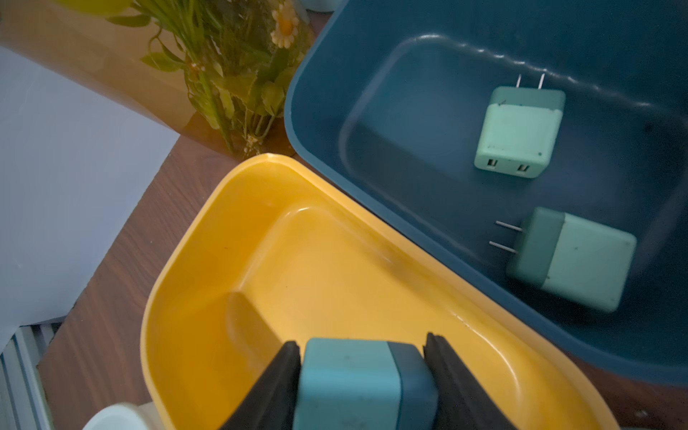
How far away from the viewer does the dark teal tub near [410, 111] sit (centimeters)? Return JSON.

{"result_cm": 22.0}

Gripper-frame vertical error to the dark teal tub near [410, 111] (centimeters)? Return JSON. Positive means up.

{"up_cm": 7.0}

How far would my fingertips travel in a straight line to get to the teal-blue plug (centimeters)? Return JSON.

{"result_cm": 2.9}

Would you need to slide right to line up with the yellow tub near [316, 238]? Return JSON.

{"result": false}

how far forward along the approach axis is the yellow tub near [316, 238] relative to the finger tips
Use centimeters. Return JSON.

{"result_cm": 12.0}

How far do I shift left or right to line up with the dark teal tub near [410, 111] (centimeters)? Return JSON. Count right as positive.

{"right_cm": 4.9}

